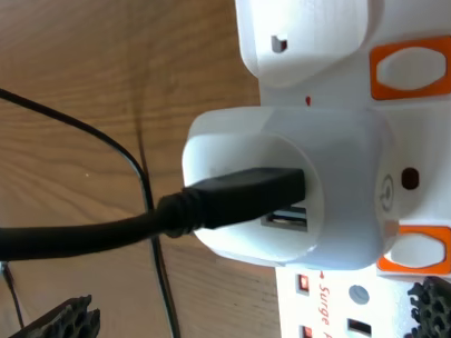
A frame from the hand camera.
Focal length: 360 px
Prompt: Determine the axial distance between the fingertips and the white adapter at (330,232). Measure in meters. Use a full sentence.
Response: The fingertips would draw even with the white adapter at (330,232) after a forward move of 0.005 meters.

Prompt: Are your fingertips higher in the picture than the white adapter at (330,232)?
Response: No.

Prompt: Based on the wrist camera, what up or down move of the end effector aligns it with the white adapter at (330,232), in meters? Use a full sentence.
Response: In the eye-in-hand camera, the up/down gap between the gripper's aim and the white adapter at (330,232) is 0.023 meters up.

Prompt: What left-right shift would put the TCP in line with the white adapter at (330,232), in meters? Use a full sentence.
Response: The lateral move that lines the hand up with the white adapter at (330,232) is 0.023 meters to the right.

